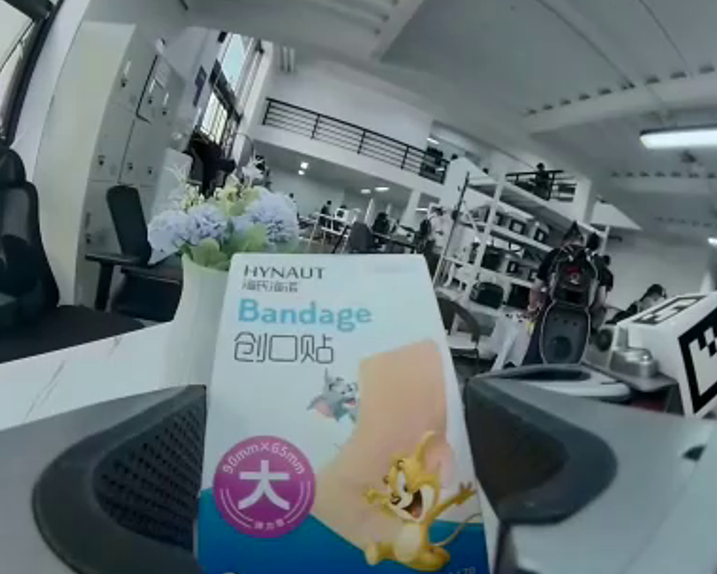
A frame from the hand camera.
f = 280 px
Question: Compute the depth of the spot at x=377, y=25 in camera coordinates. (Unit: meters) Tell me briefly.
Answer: Depth: 1.98 m.

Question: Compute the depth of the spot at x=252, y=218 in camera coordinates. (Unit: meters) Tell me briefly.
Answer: Depth: 0.27 m.

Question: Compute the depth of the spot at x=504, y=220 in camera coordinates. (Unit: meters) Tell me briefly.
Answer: Depth: 2.79 m.

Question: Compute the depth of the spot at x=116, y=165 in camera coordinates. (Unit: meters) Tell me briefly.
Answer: Depth: 1.29 m.

